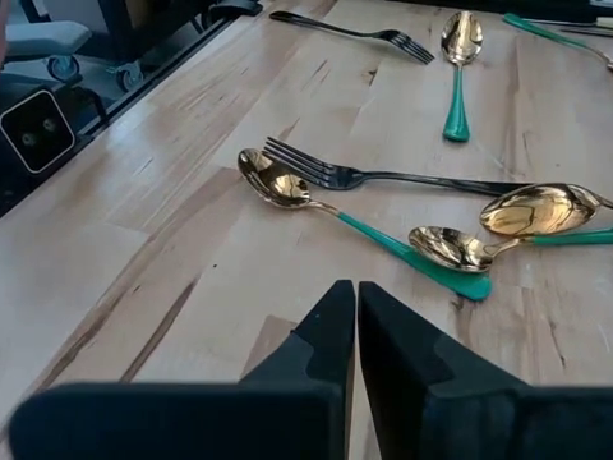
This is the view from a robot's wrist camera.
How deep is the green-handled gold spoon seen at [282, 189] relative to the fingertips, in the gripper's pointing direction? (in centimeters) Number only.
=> 15.9
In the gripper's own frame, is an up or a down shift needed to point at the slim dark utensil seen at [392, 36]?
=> up
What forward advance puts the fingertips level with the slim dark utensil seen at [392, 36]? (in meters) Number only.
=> 0.381
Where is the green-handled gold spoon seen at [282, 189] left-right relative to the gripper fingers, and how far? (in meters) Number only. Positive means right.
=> -0.034
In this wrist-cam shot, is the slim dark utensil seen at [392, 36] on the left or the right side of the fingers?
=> right
